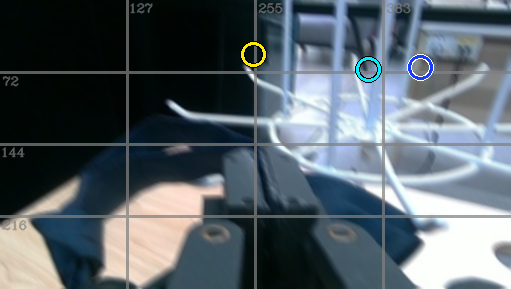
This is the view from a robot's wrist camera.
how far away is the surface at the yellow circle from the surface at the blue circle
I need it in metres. 0.64 m
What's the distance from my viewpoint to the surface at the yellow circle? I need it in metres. 1.44 m
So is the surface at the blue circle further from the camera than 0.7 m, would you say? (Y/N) Y
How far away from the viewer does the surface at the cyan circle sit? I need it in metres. 3.25 m
